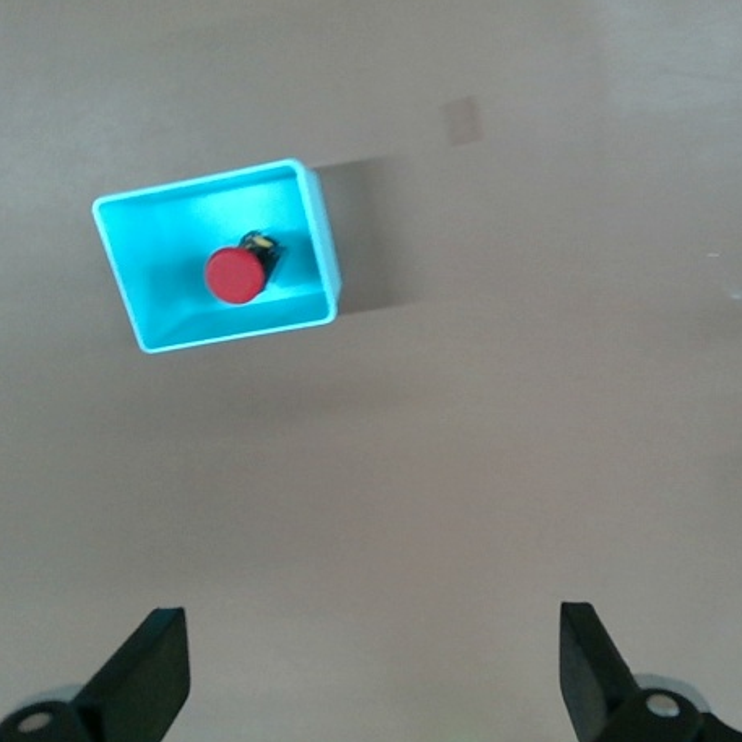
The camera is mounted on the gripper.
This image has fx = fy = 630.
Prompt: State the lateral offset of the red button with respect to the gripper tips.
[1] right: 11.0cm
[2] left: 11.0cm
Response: [2]

